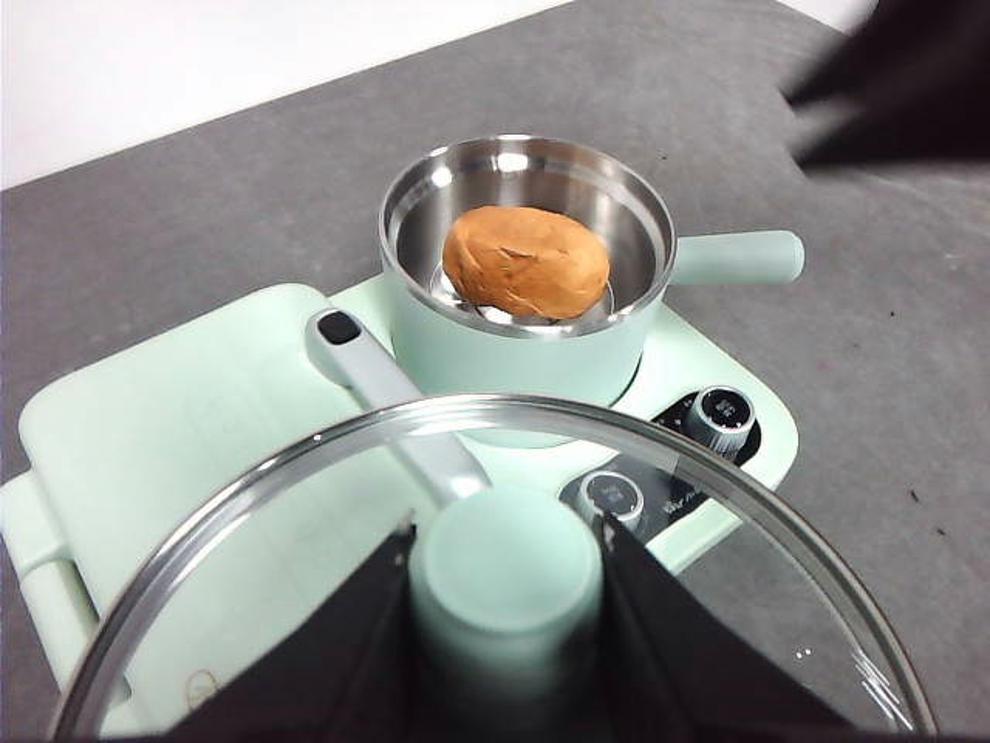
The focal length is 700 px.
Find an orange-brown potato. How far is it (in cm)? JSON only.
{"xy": [526, 260], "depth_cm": 35.1}
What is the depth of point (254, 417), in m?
0.346
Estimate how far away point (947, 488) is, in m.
0.448
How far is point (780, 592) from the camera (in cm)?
39.6
